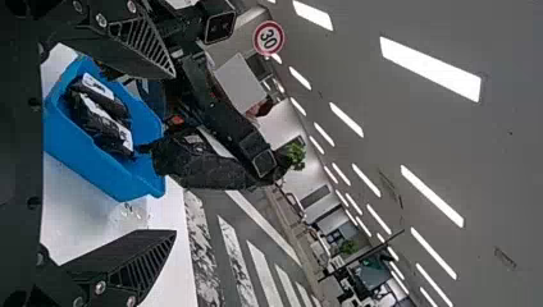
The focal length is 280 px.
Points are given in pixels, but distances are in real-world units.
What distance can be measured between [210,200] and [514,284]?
4101 mm

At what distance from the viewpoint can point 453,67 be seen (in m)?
2.35

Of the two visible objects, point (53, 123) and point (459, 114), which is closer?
point (53, 123)

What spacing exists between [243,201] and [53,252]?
4.94m

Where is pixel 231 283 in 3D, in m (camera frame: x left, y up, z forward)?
(0.422, -1.243, 2.620)

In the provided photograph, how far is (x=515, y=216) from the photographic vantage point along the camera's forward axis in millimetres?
2820

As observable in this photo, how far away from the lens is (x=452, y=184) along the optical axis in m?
3.56

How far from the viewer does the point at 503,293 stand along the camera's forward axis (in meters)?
4.00

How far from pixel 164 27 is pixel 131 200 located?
1.134 feet

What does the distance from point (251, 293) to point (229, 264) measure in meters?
0.40

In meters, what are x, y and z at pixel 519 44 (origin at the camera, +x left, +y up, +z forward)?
(-1.599, 0.712, 1.815)

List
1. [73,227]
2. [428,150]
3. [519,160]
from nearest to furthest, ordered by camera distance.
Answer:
1. [73,227]
2. [519,160]
3. [428,150]

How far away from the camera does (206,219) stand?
3.02m

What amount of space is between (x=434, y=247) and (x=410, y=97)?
3650 mm

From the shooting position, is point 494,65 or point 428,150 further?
point 428,150

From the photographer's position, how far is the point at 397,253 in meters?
8.05

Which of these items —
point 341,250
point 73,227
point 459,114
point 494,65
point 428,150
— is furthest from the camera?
point 341,250

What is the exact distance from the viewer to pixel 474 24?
2033 mm

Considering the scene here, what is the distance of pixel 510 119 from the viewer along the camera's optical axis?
2203 millimetres

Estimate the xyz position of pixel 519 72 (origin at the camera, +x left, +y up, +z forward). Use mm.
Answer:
(-1697, 559, 1923)

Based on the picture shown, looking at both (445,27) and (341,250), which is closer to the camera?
(445,27)

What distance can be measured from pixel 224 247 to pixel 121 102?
2633mm

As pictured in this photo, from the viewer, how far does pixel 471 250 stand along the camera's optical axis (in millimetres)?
4123
